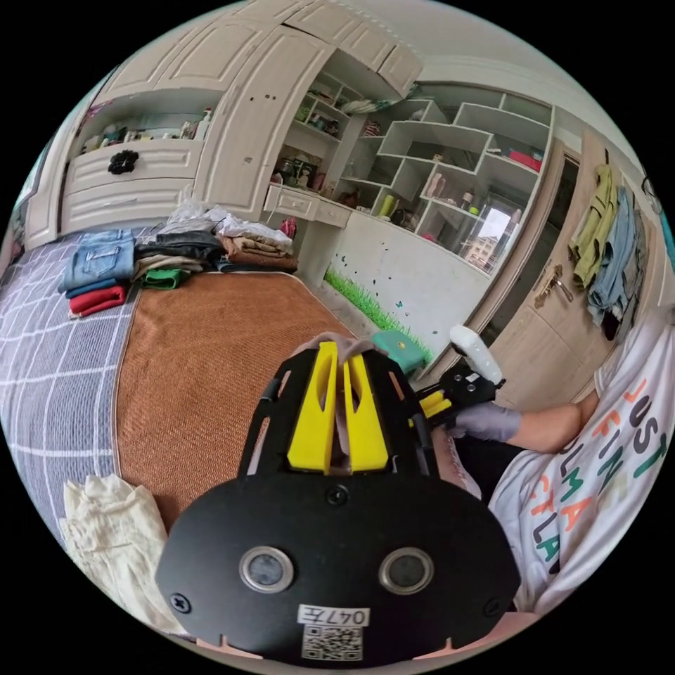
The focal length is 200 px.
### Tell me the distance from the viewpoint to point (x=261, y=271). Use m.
Approximately 1.47 metres.

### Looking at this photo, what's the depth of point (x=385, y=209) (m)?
Approximately 2.68 metres.

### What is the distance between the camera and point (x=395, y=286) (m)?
Approximately 2.71 metres.

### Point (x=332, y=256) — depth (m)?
Approximately 3.53 metres.

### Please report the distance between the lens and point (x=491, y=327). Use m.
Approximately 2.06 metres.

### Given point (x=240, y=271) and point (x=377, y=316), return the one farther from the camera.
Point (x=377, y=316).

